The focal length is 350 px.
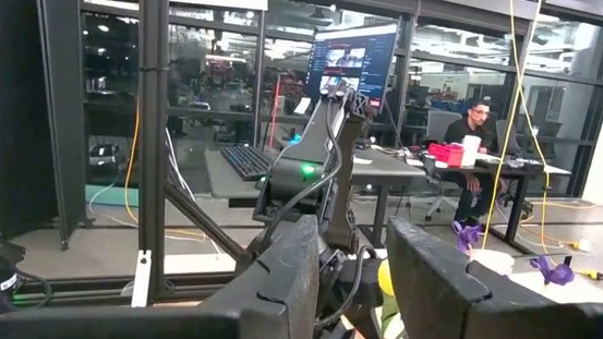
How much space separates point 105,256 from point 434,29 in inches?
152.76

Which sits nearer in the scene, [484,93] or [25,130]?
[25,130]

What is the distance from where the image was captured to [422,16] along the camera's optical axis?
12.560 feet

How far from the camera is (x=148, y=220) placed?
638mm

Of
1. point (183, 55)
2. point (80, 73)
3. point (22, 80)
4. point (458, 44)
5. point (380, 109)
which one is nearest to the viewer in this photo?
point (380, 109)

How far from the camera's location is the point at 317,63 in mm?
1601

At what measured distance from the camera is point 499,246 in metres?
3.11

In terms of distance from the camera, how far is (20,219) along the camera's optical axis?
2625 millimetres

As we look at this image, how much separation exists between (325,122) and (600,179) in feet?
19.44

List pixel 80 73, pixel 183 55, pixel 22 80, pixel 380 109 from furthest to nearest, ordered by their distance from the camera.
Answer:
pixel 183 55 > pixel 80 73 > pixel 22 80 > pixel 380 109

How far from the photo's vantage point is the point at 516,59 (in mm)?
4005

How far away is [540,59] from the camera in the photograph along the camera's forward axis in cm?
441.2

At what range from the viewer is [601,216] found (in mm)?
4154

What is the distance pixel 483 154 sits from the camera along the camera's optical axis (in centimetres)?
290.9

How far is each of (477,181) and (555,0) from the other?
2.96 m

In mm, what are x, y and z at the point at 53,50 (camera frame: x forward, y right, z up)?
(2352, -1587, 765)

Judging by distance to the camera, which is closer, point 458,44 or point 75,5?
point 75,5

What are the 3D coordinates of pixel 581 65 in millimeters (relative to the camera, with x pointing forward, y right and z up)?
(4519, 3815, 1412)

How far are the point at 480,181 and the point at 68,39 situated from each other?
333.9 centimetres

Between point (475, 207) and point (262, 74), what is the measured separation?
243.7cm

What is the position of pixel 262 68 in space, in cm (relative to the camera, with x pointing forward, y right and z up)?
(361.7, -39.1, 103.1)

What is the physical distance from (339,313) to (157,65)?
0.47 m

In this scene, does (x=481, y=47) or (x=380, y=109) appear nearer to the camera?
(x=380, y=109)
